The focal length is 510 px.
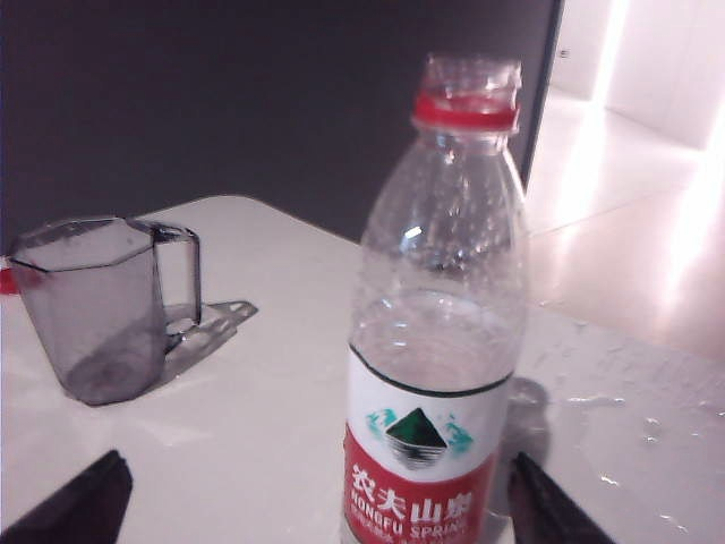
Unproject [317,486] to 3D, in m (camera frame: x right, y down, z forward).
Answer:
(-0.029, 0.123, 0.293)

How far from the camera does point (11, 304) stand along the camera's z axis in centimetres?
44.2

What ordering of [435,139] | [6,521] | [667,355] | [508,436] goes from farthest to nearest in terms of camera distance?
[667,355], [508,436], [6,521], [435,139]

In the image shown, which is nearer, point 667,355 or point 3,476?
point 3,476

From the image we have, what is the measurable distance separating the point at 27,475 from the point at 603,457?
1.116 ft

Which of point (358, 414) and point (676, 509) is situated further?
point (676, 509)

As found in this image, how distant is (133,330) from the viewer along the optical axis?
0.330 metres

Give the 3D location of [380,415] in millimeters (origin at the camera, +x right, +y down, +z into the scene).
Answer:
(4, 53, 187)

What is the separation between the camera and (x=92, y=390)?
0.329m

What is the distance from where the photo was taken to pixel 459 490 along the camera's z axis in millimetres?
196

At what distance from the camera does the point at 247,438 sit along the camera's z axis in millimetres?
323

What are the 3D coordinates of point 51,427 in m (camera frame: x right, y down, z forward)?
(-0.197, 0.098, 0.320)

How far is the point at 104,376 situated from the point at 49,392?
0.054 metres

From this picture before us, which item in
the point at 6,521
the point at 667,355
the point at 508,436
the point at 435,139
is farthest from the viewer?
the point at 667,355

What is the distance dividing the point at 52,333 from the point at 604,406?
0.365 meters

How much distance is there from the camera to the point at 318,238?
0.604 metres

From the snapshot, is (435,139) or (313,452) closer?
(435,139)

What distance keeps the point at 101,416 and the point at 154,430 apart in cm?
3.9

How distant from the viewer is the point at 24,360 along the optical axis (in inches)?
14.81

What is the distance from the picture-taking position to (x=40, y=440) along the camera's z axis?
0.311m

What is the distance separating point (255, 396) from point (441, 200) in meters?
0.245

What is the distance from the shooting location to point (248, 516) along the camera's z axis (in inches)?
10.79

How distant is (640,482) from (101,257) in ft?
1.187
